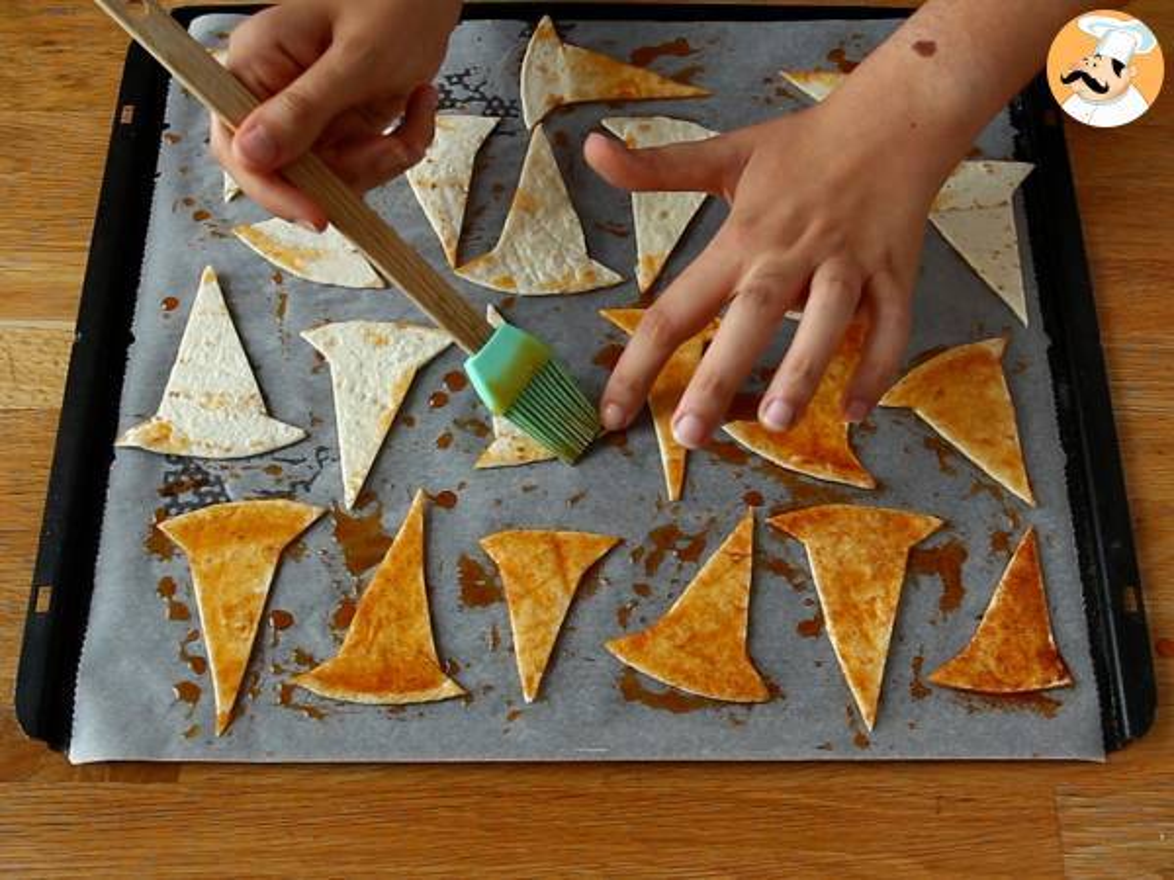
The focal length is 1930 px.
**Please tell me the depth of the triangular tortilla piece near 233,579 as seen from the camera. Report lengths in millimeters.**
738 mm

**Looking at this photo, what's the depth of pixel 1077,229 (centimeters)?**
80.3 cm

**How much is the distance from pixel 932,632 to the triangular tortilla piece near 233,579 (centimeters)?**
26.6 cm

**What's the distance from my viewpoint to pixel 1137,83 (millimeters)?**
833 mm

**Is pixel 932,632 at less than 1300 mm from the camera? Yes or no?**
Yes

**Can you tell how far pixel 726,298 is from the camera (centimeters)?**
70.6 cm

